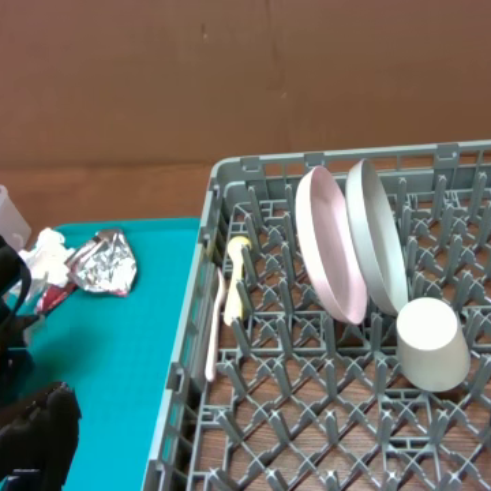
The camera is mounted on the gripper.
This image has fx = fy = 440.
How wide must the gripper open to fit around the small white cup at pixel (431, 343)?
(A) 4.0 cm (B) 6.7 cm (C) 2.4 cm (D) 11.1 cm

(B) 6.7 cm

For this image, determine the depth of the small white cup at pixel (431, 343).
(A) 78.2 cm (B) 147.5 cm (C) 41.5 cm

(C) 41.5 cm

